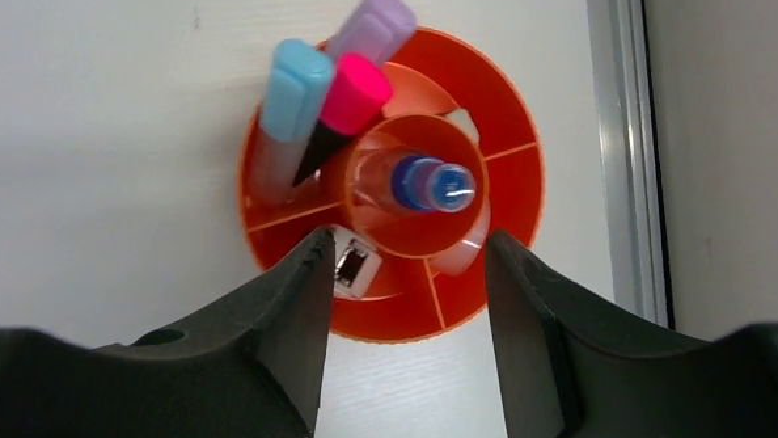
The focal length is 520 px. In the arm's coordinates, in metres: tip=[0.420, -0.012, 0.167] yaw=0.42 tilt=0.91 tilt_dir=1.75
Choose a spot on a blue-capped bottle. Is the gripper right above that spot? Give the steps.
Blue-capped bottle: at (402, 181)
Where the gripper would land: (362, 221)
Error right in the picture ≈ 0.013 m
Error up in the picture ≈ 0.017 m
Picture right, in the arm's axes = (cos(yaw), sin(yaw)) = (cos(0.42), sin(0.42)) = (0.913, 0.408)
Picture up, in the arm's axes = (-sin(yaw), cos(yaw)) = (-0.408, 0.913)
Move = error right × picture right + error up × picture up = 0.013 × (0.913, 0.408) + 0.017 × (-0.408, 0.913) = (0.005, 0.021) m
Goal = tip + move = (0.420, -0.012) + (0.005, 0.021) = (0.425, 0.009) m
Length of the move = √(0.005² + 0.021²) = 0.022 m
Lined up (within 0.02 m)? 0.022 ≥ 0.02, so no
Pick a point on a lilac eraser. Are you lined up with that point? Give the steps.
Lilac eraser: at (379, 25)
Where the gripper would land: (362, 221)
Error right in the picture ≈ 0.004 m
Error up in the picture ≈ 0.077 m
Picture right, in the arm's axes = (cos(yaw), sin(yaw)) = (cos(0.42), sin(0.42)) = (0.913, 0.408)
Picture up, in the arm's axes = (-sin(yaw), cos(yaw)) = (-0.408, 0.913)
Move = error right × picture right + error up × picture up = 0.004 × (0.913, 0.408) + 0.077 × (-0.408, 0.913) = (-0.028, 0.072) m
Goal = tip + move = (0.420, -0.012) + (-0.028, 0.072) = (0.392, 0.060) m
Length of the move = √((-0.028)² + 0.072²) = 0.077 m
Lined up (within 0.02 m)? 0.077 ≥ 0.02, so no
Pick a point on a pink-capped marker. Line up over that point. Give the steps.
Pink-capped marker: at (359, 93)
Where the gripper would land: (362, 221)
Error right in the picture ≈ -0.003 m
Error up in the picture ≈ 0.052 m
Picture right, in the arm's axes = (cos(yaw), sin(yaw)) = (cos(0.42), sin(0.42)) = (0.913, 0.408)
Picture up, in the arm's axes = (-sin(yaw), cos(yaw)) = (-0.408, 0.913)
Move = error right × picture right + error up × picture up = -0.003 × (0.913, 0.408) + 0.052 × (-0.408, 0.913) = (-0.024, 0.046) m
Goal = tip + move = (0.420, -0.012) + (-0.024, 0.046) = (0.396, 0.034) m
Length of the move = √((-0.024)² + 0.046²) = 0.052 m
Lined up to begin with (within 0.02 m)? 0.052 ≥ 0.02, so no
